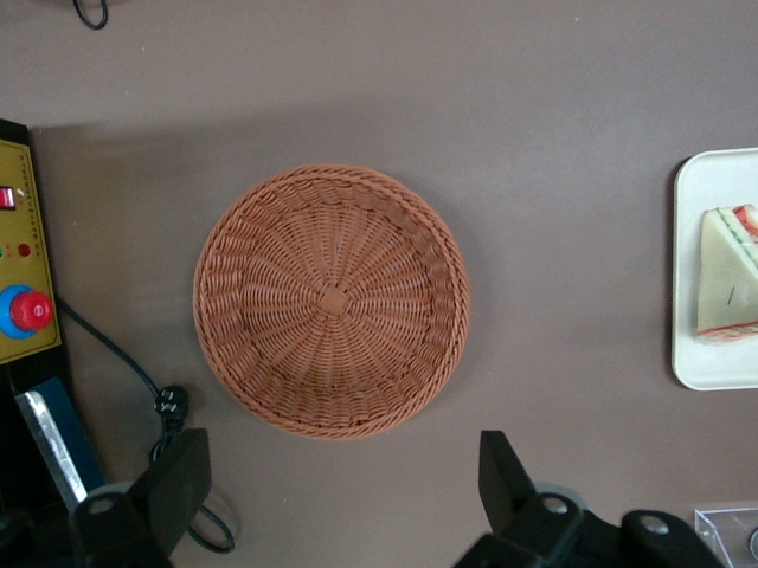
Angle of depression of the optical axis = 83°
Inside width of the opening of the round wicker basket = 27 cm
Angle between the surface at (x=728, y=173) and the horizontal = 1°
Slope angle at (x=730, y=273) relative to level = 64°
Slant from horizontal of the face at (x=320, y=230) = 1°
